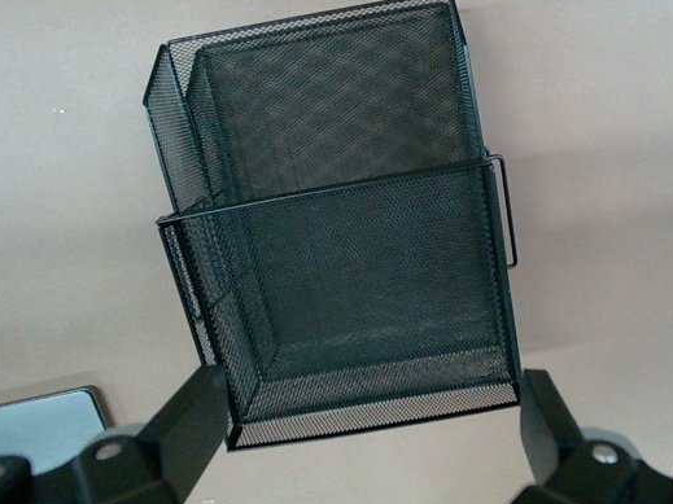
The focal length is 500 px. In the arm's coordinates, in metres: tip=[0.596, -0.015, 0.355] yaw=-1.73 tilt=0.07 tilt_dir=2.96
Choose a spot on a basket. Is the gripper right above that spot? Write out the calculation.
Basket: at (337, 222)
Spot straight below the gripper: (398, 194)
Gap right in the image: about -0.062 m
Gap up in the image: about -0.028 m
Image right, in the arm's axes = (cos(yaw), sin(yaw)) = (cos(-1.73), sin(-1.73)) = (-0.159, -0.987)
Image up, in the arm's axes = (-sin(yaw), cos(yaw)) = (0.987, -0.159)
Move = gap right * image right + gap up * image up = -0.062 * (-0.159, -0.987) + (-0.028) * (0.987, -0.159) = (-0.018, 0.066) m
Target = tip + move = (0.596, -0.015) + (-0.018, 0.066) = (0.578, 0.051) m
Distance to move = sqrt((-0.018)^2 + 0.066^2) = 0.068 m
Lined up (within 0.02 m)? 0.068 >= 0.02, so no
